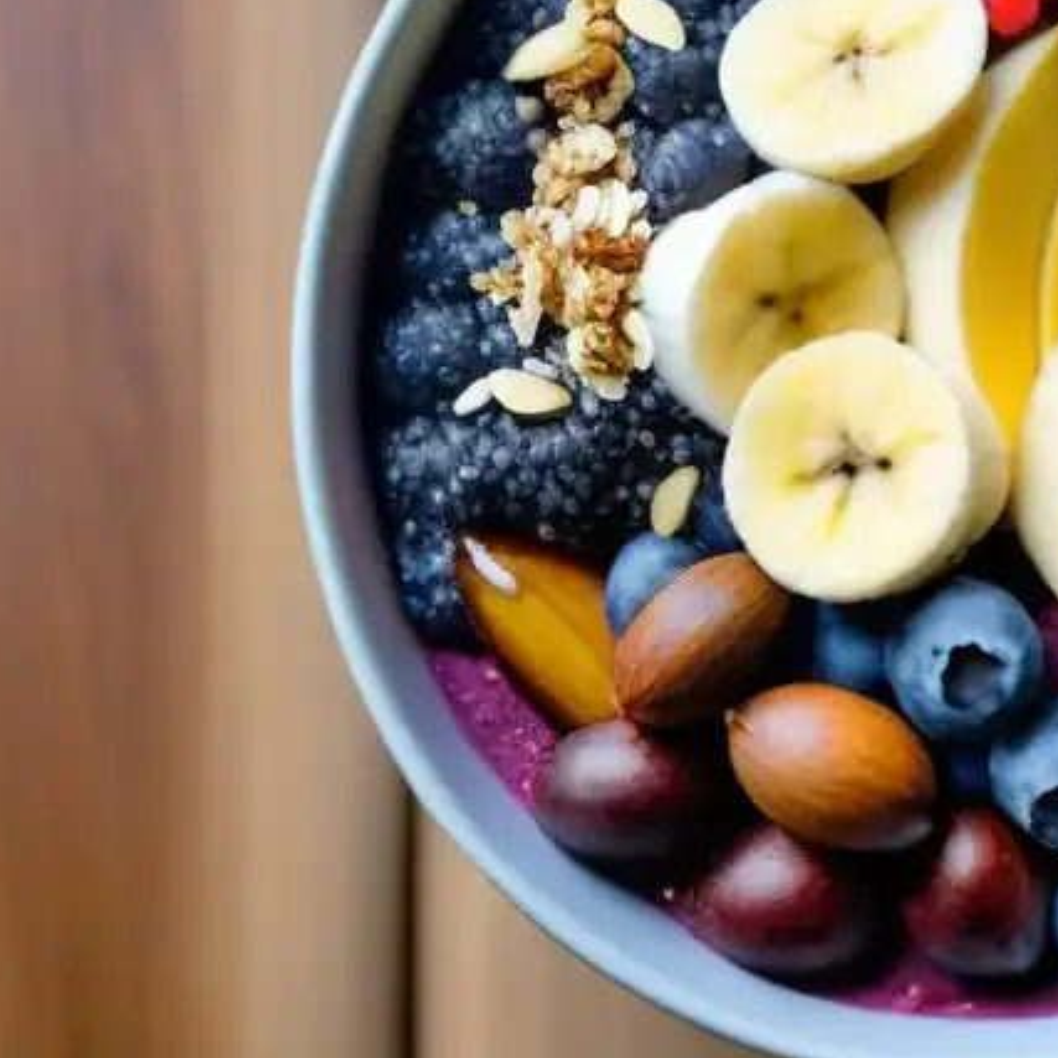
the whole almond @ (833, 766) long side: 24 mm.
the whole almond @ (833, 766) grasp width: 16 mm.
camera range to the whole almond @ (833, 766): 349 mm.
